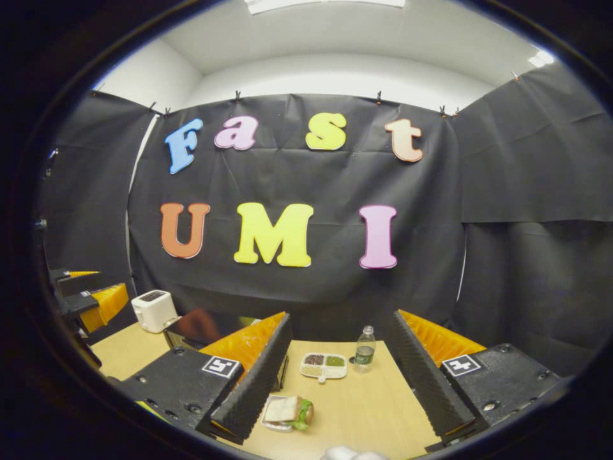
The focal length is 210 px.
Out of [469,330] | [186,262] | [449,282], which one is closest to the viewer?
[469,330]

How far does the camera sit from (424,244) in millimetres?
840

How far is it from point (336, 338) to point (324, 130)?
114.1 cm

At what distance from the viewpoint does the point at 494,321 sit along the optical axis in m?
0.481

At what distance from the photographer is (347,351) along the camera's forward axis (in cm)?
65.7

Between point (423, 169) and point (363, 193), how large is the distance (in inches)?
13.48

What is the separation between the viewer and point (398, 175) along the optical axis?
0.876 m

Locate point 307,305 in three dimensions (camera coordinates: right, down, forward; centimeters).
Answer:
(-0.3, 38.0, 86.8)

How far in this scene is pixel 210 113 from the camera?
0.937 m

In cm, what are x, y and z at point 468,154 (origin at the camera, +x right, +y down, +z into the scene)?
(79.8, -44.8, 74.5)

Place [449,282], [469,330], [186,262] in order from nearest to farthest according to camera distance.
[469,330] < [449,282] < [186,262]

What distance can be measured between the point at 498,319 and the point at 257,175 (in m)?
1.272

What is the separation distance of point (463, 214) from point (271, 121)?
3.681ft

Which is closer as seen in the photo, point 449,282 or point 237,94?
point 449,282

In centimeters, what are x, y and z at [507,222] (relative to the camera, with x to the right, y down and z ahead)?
(75.6, -4.3, 50.5)

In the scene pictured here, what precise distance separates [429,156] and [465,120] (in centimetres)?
36.7

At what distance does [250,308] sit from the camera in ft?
2.910

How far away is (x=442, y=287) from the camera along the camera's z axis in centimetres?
79.8

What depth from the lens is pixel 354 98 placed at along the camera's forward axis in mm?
920

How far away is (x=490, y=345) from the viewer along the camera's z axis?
44.8 centimetres

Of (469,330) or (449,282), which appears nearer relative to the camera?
(469,330)

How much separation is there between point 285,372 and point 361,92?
155.8cm
